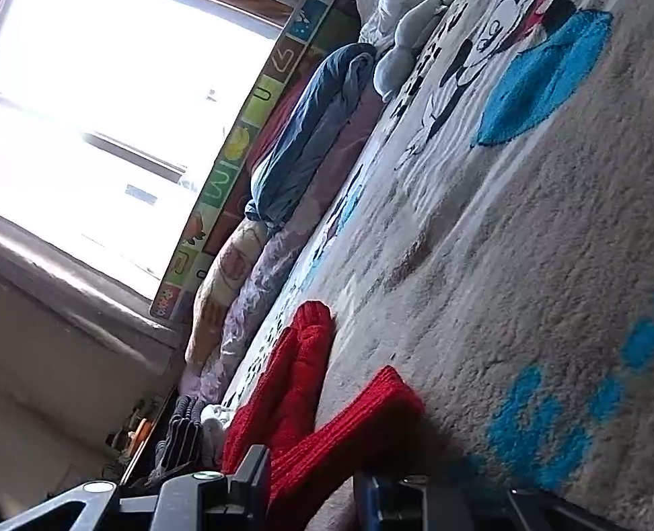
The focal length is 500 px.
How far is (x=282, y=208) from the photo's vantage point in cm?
134.1

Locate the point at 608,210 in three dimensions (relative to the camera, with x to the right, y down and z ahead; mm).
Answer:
(67, -15, 107)

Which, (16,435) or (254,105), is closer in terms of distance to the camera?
(254,105)

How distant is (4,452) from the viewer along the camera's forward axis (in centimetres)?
192.1

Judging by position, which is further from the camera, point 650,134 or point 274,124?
point 274,124

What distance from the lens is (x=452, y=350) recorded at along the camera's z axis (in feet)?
0.497

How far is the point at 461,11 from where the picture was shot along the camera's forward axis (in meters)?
0.629

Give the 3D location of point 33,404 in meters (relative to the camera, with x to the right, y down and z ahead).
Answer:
(-1.478, 0.657, 2.149)

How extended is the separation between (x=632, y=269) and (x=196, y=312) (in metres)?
1.609

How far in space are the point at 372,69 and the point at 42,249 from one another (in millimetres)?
1549

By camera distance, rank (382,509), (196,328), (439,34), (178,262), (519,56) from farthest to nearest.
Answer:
(178,262), (196,328), (439,34), (519,56), (382,509)

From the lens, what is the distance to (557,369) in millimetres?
98

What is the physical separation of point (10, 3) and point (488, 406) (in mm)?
2443

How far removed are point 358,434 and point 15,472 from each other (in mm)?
2431

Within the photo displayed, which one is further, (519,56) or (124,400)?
(124,400)

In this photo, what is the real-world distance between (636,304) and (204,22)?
1959mm

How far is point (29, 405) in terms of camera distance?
2150 mm

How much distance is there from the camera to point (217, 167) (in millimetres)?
1754

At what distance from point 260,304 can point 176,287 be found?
2.132ft

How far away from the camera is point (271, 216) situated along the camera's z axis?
135.5 cm

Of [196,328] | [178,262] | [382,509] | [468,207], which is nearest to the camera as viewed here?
[382,509]

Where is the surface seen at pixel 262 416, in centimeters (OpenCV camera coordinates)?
(-4.0, 9.1, 29.5)

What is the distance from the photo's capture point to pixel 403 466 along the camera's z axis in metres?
0.136
